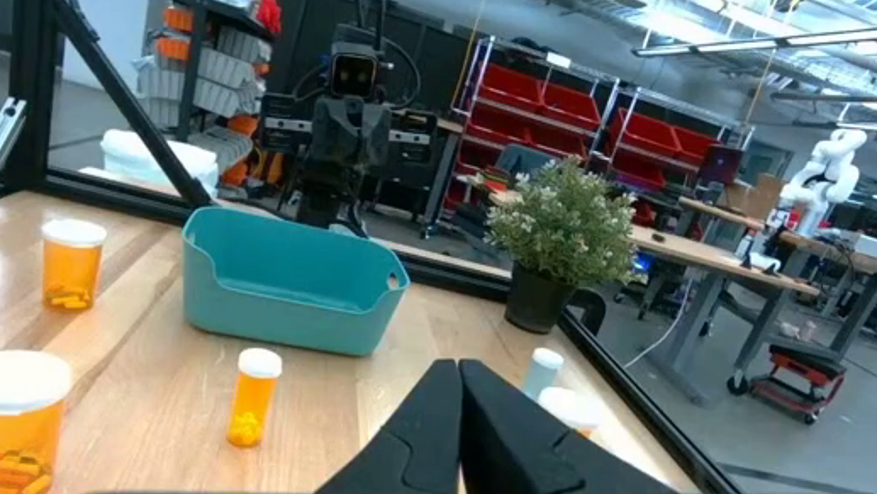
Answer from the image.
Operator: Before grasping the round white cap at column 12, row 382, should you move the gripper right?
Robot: no
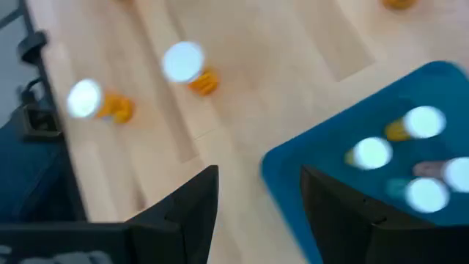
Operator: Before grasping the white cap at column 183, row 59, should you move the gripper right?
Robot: no
